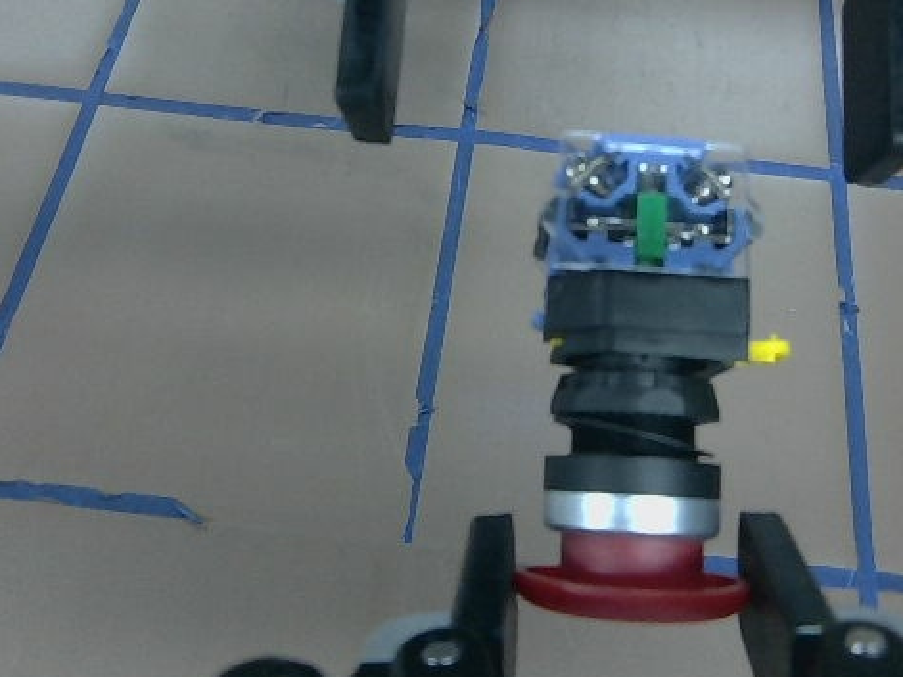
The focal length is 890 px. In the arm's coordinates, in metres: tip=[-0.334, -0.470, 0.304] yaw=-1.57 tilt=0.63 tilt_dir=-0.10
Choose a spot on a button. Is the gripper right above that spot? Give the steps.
Button: pixel (643, 342)
Where the gripper would land: (624, 567)
Offset right in the picture ≈ -0.001 m
Offset up in the picture ≈ 0.025 m
Picture right, in the arm's axes = (cos(yaw), sin(yaw)) = (cos(-1.57), sin(-1.57)) = (0.001, -1.000)
Picture up, in the arm's axes = (-sin(yaw), cos(yaw)) = (1.000, 0.001)
Move = offset right × picture right + offset up × picture up = -0.001 × (0.001, -1.000) + 0.025 × (1.000, 0.001) = (0.025, 0.001) m
Target = tip + move = (-0.334, -0.470) + (0.025, 0.001) = (-0.309, -0.469) m
Distance to move = √(0.025² + 0.001²) = 0.025 m
Lined up (within 0.02 m)? 0.025 ≥ 0.02, so no
